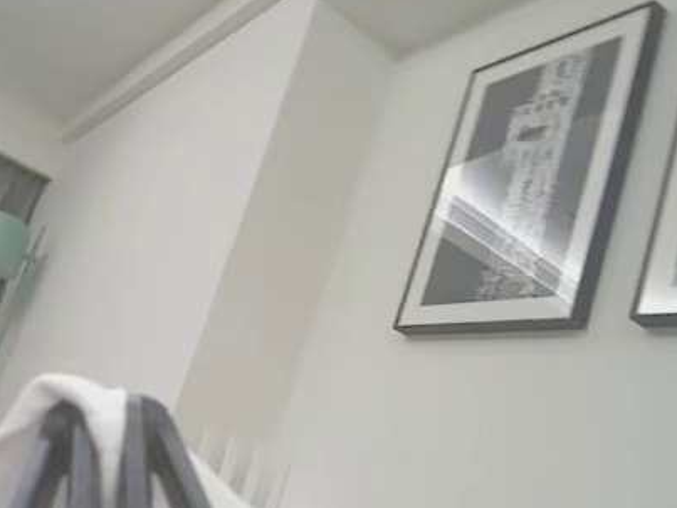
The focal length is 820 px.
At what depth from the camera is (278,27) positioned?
2.32m

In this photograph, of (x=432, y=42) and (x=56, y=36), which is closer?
(x=432, y=42)

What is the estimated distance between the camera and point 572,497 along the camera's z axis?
134.3 cm

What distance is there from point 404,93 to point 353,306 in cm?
60.3

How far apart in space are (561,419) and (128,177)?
1800 millimetres

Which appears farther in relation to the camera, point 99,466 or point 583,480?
point 583,480

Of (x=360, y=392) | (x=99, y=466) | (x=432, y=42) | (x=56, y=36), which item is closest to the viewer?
(x=99, y=466)

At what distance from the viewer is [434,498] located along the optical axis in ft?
5.00

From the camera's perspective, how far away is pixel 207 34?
2645 mm

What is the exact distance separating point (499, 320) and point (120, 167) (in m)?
1.72

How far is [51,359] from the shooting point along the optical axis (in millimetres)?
2566

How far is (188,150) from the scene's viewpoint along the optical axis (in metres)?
2.45

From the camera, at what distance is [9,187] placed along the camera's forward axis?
3.55 metres

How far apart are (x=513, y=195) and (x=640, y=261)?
31.4 centimetres

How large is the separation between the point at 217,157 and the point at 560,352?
3.589 feet

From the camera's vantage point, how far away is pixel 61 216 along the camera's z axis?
3226mm

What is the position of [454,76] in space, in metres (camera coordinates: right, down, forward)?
(0.251, -0.406, 2.111)

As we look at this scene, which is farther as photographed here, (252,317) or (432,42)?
(432,42)

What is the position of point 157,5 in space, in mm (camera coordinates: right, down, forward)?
(-602, -833, 2794)

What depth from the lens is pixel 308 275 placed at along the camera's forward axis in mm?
2069

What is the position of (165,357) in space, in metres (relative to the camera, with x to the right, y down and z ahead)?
(-0.406, 0.244, 1.943)

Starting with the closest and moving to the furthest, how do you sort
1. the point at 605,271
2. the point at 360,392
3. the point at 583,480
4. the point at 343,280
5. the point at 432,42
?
1. the point at 583,480
2. the point at 605,271
3. the point at 360,392
4. the point at 343,280
5. the point at 432,42

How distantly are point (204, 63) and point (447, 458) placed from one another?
1.61m
